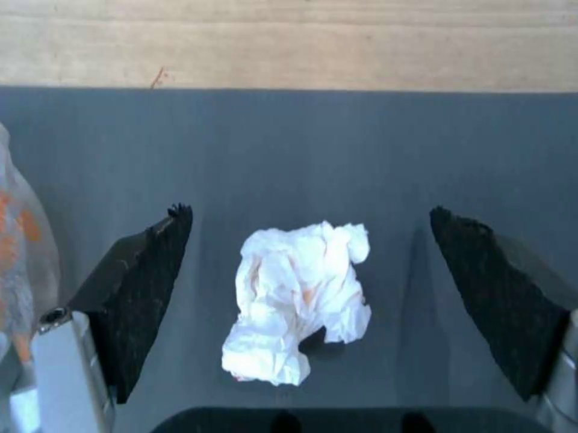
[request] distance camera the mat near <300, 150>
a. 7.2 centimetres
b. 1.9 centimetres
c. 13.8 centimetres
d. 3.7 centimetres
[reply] c
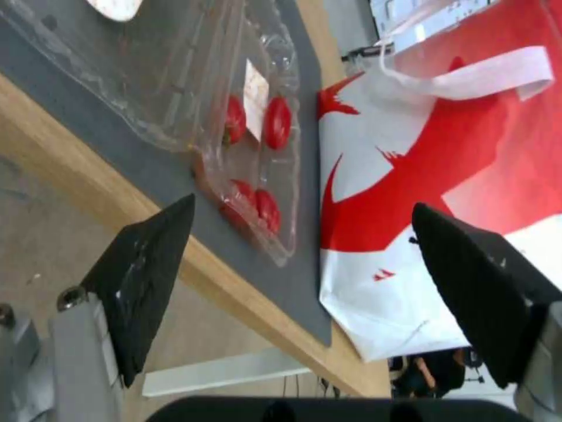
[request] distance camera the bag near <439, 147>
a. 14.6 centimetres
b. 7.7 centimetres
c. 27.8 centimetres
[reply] c
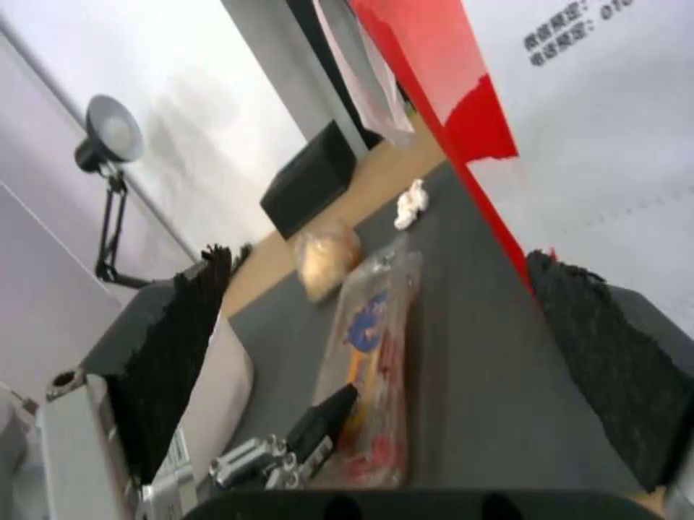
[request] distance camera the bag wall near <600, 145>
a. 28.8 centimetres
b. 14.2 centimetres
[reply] b
